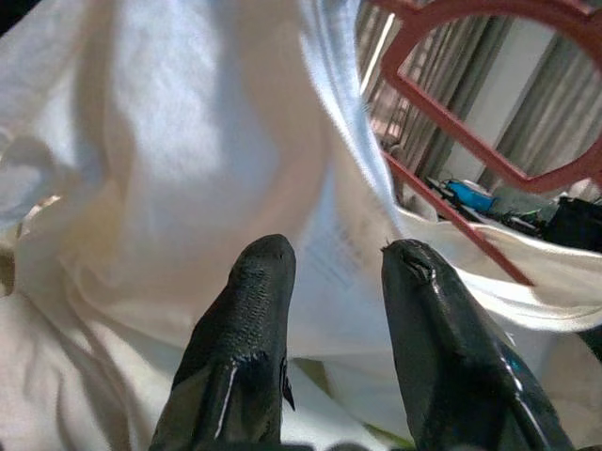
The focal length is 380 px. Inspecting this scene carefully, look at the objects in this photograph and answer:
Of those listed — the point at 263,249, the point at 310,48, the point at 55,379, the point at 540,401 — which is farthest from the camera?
the point at 55,379

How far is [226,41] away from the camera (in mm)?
152

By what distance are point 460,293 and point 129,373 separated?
220 mm

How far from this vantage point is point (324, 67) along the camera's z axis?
0.14 meters

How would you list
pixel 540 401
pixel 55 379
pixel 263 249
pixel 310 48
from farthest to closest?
pixel 55 379, pixel 310 48, pixel 263 249, pixel 540 401

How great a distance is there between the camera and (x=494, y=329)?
6.6 cm

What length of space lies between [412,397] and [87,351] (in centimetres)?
23.9

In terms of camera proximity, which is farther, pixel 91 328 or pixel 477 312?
pixel 91 328

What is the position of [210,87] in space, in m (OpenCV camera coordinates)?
(-0.040, -0.059, 0.159)

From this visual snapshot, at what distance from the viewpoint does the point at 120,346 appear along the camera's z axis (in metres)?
0.24

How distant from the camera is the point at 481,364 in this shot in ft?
0.20

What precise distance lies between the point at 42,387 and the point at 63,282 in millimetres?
69

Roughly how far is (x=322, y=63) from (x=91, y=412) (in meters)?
0.23

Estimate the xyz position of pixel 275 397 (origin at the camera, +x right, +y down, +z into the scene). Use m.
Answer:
(-0.005, 0.029, 0.066)

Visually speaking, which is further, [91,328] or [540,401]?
[91,328]

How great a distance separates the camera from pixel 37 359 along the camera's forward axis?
0.24 meters

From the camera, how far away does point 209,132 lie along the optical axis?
6.41 inches

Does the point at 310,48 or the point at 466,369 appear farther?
the point at 310,48

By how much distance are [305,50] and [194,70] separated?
5.0 cm

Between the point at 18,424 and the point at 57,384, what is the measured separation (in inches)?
0.97

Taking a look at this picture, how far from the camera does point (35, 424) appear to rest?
218 mm

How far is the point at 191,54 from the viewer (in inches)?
6.11

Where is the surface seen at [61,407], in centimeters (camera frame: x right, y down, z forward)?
(-14.4, 10.7, 22.6)
